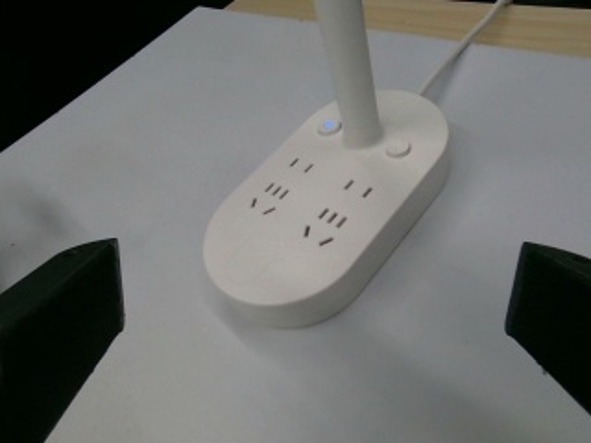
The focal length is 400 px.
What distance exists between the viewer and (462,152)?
267 millimetres

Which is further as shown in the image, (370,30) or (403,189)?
(370,30)

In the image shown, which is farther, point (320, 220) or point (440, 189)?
point (440, 189)

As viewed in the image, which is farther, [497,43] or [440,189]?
[497,43]

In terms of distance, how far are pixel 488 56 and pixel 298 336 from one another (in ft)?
0.851

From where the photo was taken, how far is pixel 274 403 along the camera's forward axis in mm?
201

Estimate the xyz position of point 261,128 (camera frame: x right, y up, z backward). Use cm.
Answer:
(-3.0, 8.0, -34.4)

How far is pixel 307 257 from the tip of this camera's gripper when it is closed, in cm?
9.9

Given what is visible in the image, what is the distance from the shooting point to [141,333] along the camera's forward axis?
24.9 cm

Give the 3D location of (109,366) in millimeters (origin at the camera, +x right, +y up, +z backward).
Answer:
(-115, -90, -240)

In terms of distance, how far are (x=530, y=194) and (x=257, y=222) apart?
0.156m

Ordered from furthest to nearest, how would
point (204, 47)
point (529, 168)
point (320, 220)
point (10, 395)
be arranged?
point (204, 47)
point (529, 168)
point (320, 220)
point (10, 395)

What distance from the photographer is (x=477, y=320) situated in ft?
0.656

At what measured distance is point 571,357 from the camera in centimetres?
8.0

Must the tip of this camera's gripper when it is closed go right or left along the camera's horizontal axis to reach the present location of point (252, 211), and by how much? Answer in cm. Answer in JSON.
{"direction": "left", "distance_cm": 2.9}

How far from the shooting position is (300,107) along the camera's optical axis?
1.132 feet

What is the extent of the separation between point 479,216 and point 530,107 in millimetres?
97

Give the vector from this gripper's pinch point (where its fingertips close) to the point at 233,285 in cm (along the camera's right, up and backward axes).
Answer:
(-3.6, -2.6, -10.1)

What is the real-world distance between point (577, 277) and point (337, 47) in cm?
16.0

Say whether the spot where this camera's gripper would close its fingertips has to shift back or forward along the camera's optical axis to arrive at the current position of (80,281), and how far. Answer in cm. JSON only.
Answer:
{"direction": "back", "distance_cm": 3.9}

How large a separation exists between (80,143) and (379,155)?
339 millimetres

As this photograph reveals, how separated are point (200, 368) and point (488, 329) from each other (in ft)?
0.498

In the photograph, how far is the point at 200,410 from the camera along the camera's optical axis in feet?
0.686

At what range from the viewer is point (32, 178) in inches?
15.99

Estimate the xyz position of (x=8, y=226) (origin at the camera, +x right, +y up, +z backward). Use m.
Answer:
(-0.275, -0.004, -0.366)

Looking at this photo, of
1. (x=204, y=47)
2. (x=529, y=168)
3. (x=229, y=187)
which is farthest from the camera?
(x=204, y=47)

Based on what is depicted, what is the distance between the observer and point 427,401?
0.184 meters
